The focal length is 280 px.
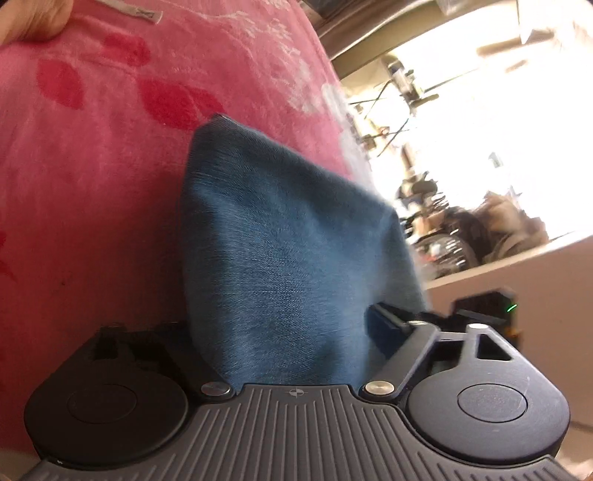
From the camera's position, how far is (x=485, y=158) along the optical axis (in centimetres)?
221.7

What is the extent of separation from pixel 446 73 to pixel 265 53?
2188 mm

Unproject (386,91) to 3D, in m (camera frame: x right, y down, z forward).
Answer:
(0.656, -1.121, 1.765)

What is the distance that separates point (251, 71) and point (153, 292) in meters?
0.225

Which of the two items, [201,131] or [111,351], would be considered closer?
[111,351]

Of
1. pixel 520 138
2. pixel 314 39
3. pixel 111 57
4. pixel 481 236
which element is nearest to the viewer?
pixel 111 57

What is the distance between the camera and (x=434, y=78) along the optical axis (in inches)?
68.77

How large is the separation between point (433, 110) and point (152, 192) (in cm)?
200.5

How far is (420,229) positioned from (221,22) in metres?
1.769

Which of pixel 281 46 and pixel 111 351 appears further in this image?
pixel 281 46

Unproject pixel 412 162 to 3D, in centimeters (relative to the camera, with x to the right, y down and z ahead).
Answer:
(120.7, -85.0, 267.7)

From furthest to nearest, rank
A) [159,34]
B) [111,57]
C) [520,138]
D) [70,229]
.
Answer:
[520,138] > [159,34] > [111,57] > [70,229]

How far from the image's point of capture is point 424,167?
2.661 meters

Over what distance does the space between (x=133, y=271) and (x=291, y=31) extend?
1.393ft

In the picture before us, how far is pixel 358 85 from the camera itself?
5.882 ft

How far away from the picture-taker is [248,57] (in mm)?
237

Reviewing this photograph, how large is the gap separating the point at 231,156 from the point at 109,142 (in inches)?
3.00

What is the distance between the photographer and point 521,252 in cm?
105.2

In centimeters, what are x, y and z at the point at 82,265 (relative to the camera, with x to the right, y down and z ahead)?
(-9.7, 1.0, 9.6)

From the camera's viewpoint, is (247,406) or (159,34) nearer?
(247,406)

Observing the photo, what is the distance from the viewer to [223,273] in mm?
98

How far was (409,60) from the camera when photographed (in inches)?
60.35

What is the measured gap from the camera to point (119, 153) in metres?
0.122
